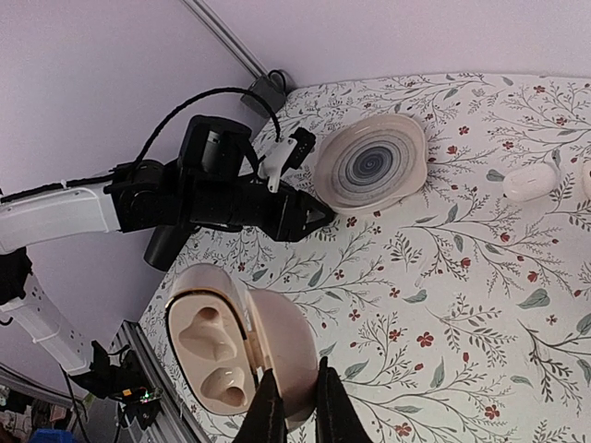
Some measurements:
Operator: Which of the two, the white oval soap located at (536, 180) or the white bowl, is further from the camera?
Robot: the white bowl
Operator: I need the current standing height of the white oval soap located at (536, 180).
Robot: ~2.5 centimeters
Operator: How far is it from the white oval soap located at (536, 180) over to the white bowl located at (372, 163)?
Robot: ~23.8 centimeters
